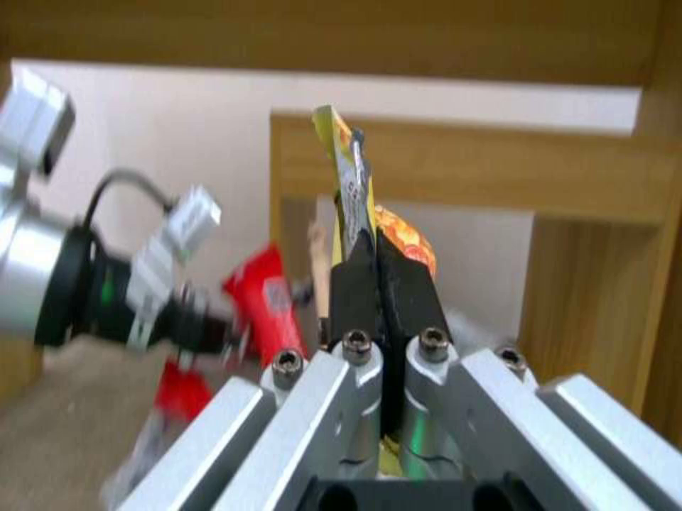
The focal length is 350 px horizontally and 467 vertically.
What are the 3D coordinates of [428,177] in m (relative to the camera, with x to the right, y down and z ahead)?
(0.118, -0.078, 0.480)

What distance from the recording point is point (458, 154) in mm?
473

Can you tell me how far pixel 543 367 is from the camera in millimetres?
716

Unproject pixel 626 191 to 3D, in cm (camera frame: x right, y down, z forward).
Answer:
(39.0, -6.2, 47.2)

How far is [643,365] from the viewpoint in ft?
1.718

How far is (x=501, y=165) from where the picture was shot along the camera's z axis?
47.0 centimetres

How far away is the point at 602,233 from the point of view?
1.859 feet

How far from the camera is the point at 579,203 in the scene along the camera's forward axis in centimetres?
47.4

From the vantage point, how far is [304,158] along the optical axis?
0.473m

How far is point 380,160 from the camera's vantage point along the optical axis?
483 mm

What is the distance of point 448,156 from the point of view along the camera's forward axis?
475 mm

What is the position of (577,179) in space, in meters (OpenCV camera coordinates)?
(0.320, -0.074, 0.469)

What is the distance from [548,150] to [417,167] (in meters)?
0.176
